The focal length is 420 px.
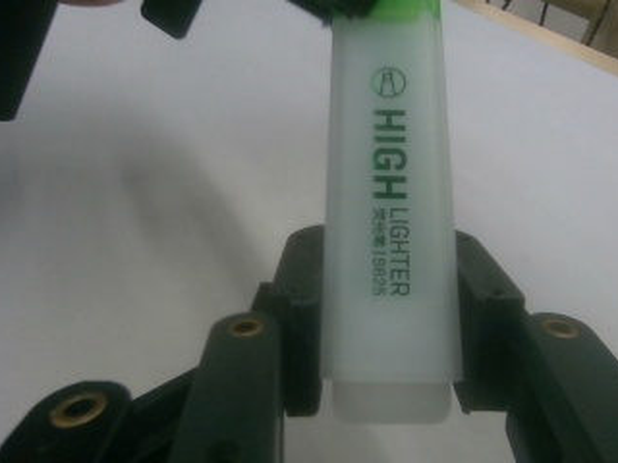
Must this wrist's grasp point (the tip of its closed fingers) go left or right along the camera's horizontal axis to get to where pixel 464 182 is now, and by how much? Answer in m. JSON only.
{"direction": "right", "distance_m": 0.071}

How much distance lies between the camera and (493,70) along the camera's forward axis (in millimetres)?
333

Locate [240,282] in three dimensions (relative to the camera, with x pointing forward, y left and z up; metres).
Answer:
(0.183, 0.029, -0.022)

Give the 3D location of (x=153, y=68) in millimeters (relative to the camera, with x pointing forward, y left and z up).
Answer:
(319, 114, 121)

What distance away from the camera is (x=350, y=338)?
0.071m

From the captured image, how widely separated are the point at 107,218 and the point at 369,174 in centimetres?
16.9

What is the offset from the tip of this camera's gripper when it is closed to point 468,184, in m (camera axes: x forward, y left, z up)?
(0.121, -0.073, 0.033)

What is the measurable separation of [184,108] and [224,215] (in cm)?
10.7

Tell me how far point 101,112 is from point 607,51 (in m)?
1.703

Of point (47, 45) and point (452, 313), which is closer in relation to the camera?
point (452, 313)

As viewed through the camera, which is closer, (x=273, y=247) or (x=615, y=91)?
(x=273, y=247)

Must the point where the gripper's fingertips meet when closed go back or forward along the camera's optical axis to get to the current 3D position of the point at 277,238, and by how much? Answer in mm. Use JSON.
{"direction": "forward", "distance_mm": 91}

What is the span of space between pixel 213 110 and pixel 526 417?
263mm

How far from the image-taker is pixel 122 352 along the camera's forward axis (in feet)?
0.529

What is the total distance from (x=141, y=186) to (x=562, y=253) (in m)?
0.216

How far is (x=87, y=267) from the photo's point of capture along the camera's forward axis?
0.189 m

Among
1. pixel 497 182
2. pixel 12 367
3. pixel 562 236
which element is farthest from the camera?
pixel 497 182

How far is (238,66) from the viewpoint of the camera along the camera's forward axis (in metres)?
0.324

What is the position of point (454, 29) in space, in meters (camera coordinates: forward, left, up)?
(0.388, -0.139, 0.192)

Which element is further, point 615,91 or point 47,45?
point 47,45

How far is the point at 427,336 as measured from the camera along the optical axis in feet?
0.227

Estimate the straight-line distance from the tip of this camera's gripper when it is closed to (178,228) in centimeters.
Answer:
12.3

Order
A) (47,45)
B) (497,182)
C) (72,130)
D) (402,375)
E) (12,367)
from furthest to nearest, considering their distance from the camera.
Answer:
(47,45) → (72,130) → (497,182) → (12,367) → (402,375)

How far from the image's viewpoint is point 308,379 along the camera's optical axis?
0.225 ft

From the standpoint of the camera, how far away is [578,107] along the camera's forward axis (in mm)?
295

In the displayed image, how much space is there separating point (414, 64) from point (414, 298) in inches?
1.93

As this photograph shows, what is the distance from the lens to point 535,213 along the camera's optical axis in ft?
0.707
